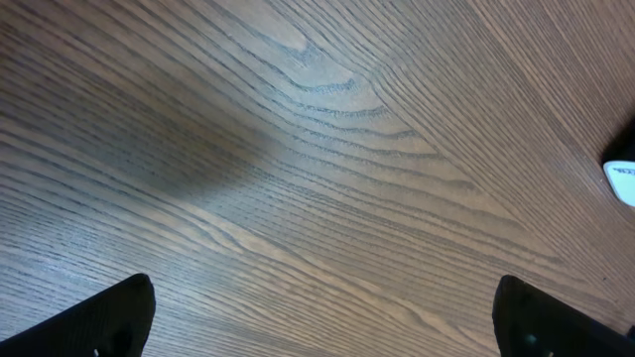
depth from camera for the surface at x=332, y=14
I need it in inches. 7.5
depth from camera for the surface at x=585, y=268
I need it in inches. 15.3
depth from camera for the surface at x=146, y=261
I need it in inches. 8.0
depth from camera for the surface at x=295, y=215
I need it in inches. 9.0
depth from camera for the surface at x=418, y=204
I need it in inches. 10.4
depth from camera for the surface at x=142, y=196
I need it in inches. 7.4
